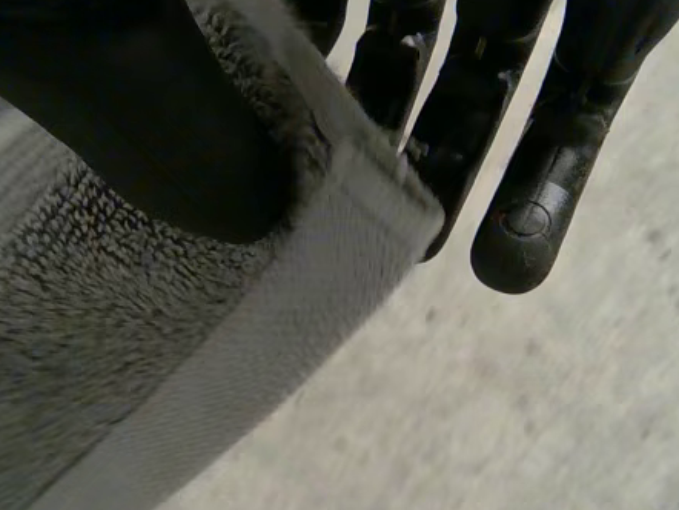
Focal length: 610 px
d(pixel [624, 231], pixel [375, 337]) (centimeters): 29.9
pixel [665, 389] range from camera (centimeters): 62.8
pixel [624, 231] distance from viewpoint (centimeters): 65.8
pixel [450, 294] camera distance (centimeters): 60.8
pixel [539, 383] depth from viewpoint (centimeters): 60.4
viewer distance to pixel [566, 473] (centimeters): 58.9
